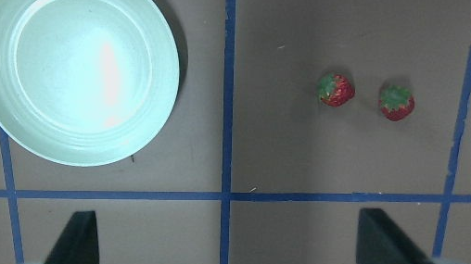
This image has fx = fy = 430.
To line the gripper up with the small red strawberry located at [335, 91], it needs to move 4.5 inches to the right.
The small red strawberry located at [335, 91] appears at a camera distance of 16.1 inches.
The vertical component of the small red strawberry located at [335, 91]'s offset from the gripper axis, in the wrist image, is 0.3 inches up.
